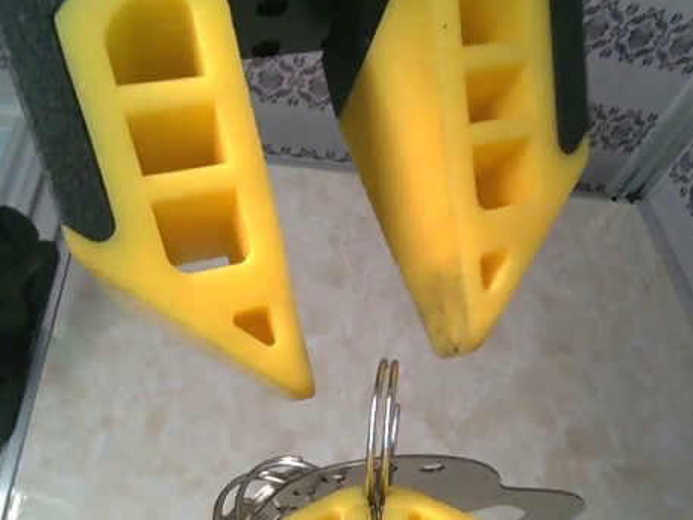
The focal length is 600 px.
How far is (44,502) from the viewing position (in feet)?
1.488

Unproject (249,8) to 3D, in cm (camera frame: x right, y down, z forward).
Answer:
(-1.9, -5.0, 12.1)

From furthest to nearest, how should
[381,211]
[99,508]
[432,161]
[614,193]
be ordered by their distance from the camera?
[614,193] → [99,508] → [381,211] → [432,161]

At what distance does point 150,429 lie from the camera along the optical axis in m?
0.504

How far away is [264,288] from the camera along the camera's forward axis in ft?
0.270

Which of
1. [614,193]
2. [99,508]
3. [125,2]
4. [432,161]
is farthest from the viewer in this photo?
[614,193]

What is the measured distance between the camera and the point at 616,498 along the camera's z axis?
0.542 metres

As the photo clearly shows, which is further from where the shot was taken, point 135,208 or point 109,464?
point 109,464

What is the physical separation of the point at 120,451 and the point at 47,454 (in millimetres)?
54

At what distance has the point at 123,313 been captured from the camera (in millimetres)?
569

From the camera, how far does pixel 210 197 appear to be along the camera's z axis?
3.14 inches

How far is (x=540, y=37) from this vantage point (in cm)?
9.0

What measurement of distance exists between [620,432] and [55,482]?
1.723 ft

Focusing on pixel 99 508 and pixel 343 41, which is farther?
pixel 99 508

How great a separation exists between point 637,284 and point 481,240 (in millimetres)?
727

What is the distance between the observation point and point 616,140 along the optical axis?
2.711 ft

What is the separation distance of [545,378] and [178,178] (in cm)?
60.1

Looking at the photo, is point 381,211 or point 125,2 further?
point 381,211

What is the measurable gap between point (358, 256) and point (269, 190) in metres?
0.587

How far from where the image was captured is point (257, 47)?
0.439ft

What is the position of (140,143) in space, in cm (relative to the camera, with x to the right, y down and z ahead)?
(-2.7, -1.5, 8.1)

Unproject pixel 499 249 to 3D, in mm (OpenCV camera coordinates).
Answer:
(24, -2, 92)
